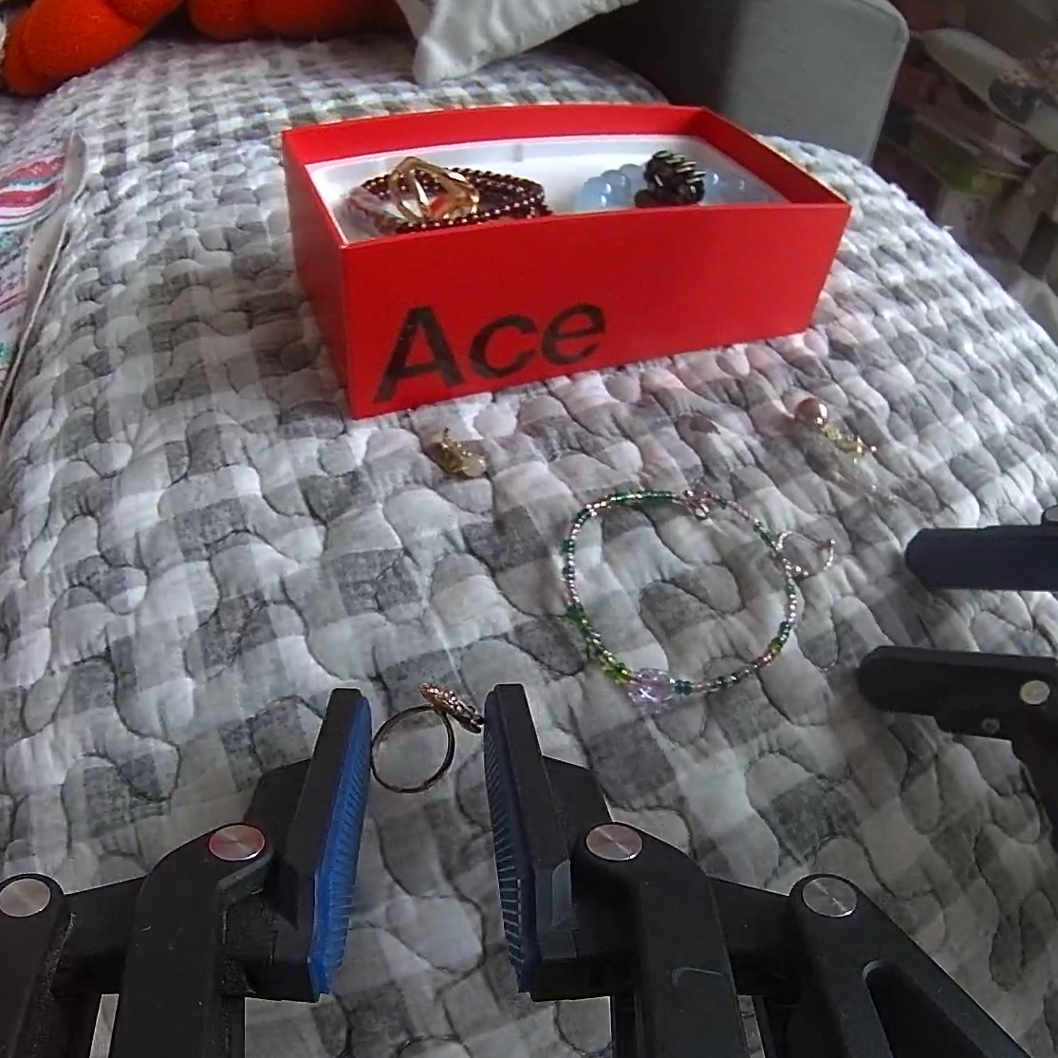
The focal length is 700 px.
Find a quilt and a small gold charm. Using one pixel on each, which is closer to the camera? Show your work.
Quilt: at (197, 552), depth ≈ 17.1 cm
Small gold charm: at (456, 458), depth ≈ 19.1 cm
Depths: 17.1 < 19.1
Closer: quilt
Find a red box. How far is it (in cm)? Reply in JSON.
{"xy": [467, 308], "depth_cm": 18.6}
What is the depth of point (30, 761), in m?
0.14
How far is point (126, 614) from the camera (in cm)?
16.0
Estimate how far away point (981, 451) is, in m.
0.20
